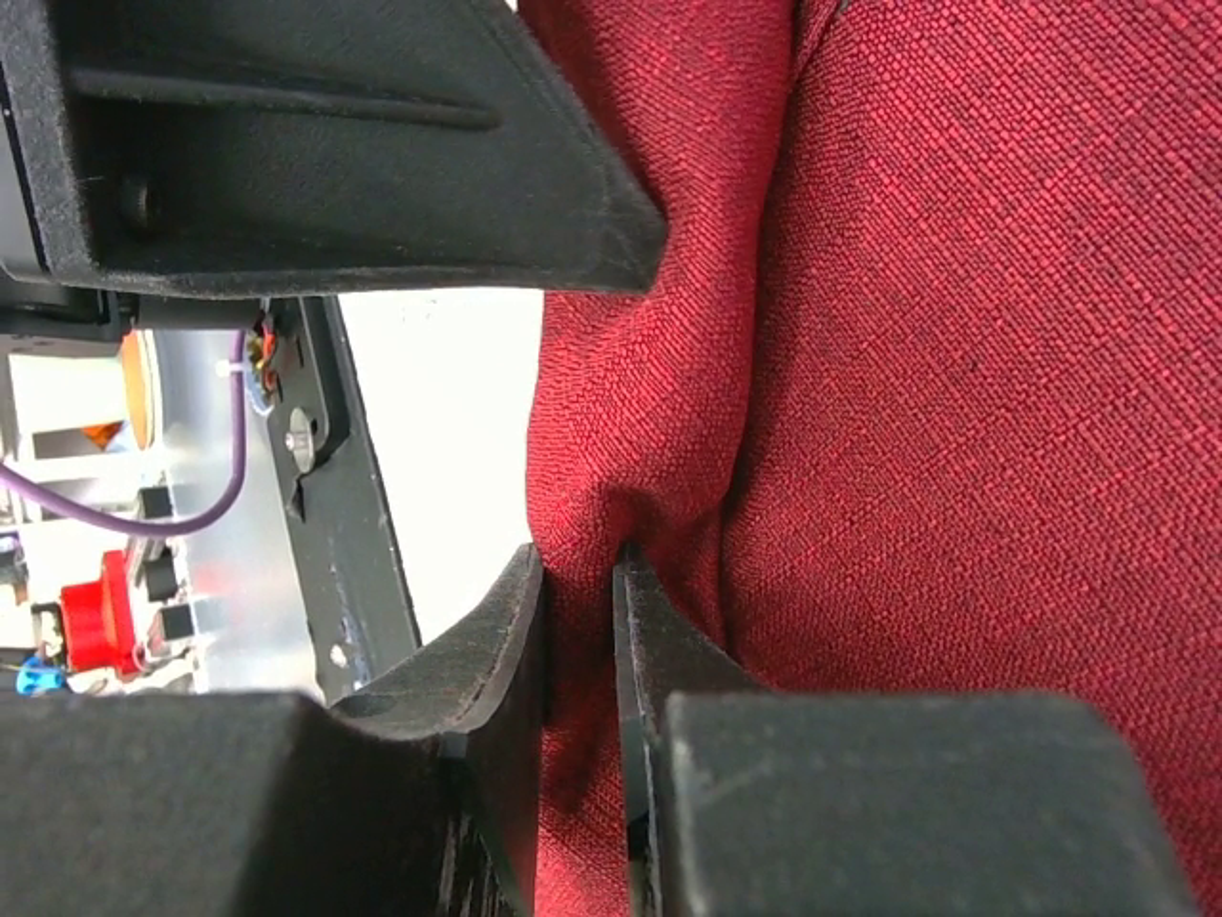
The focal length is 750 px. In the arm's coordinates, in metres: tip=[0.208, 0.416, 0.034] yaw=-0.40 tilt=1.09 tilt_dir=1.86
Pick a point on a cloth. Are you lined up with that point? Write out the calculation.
Cloth: at (902, 428)
Going straight down, the gripper lands at: (639, 550)
Offset right in the picture: about 0.058 m
Offset up in the picture: about 0.028 m
Picture right, in the arm's axes = (cos(yaw), sin(yaw)) = (cos(-0.40), sin(-0.40)) = (0.921, -0.389)
Picture up, in the arm's axes = (-sin(yaw), cos(yaw)) = (0.389, 0.921)
Move = offset right * picture right + offset up * picture up = 0.058 * (0.921, -0.389) + 0.028 * (0.389, 0.921) = (0.064, 0.003) m
Goal = tip + move = (0.208, 0.416) + (0.064, 0.003) = (0.272, 0.419) m
Length of the move = sqrt(0.064^2 + 0.003^2) = 0.064 m
Lined up (within 0.02 m)? 0.064 >= 0.02, so no
